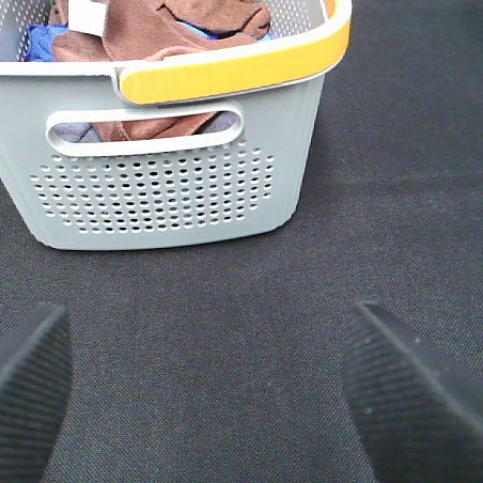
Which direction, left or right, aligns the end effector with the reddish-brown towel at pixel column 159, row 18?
That's left.
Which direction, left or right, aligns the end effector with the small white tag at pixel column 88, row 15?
That's left.
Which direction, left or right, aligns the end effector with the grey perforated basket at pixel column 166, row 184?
That's left.
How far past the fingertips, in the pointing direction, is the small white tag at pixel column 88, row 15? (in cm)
Around 37.5 cm to go.
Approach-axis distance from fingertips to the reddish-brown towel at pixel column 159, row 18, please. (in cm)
The reddish-brown towel at pixel column 159, row 18: 42.9 cm.
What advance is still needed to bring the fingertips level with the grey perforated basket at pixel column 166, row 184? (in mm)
252 mm or so.
